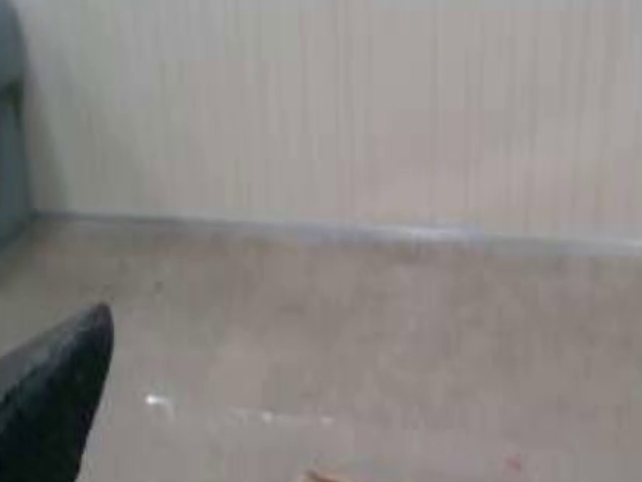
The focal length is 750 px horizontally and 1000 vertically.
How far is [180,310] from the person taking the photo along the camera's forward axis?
1.00 meters

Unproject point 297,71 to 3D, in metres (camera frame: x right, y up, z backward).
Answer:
(-0.030, 0.184, -1.127)

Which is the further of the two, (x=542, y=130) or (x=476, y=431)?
(x=542, y=130)

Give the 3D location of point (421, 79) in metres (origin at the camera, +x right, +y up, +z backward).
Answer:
(0.145, 0.170, -1.081)

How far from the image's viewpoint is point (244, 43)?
1.14 metres

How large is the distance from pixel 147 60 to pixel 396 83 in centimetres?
38.3

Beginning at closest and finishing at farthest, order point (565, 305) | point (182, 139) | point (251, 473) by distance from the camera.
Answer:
point (251, 473) → point (565, 305) → point (182, 139)

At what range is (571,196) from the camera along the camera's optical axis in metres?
1.07

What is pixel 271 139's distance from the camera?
3.844ft

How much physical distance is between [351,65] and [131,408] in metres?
0.49

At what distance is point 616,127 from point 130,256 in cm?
71.2

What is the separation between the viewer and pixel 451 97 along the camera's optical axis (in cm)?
107.7

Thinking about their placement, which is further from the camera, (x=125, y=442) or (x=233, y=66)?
(x=233, y=66)

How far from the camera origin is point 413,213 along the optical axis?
114.5 centimetres

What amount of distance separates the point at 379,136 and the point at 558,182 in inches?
10.39

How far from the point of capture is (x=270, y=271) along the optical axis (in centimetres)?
107.3

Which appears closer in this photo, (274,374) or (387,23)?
(274,374)

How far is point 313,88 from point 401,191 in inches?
6.79

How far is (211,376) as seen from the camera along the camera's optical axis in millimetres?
864

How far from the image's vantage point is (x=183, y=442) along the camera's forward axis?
0.77m

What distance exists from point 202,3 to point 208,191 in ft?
0.72

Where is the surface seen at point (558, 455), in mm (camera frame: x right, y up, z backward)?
(229, -154, -702)

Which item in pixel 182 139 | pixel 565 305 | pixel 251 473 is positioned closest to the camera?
pixel 251 473
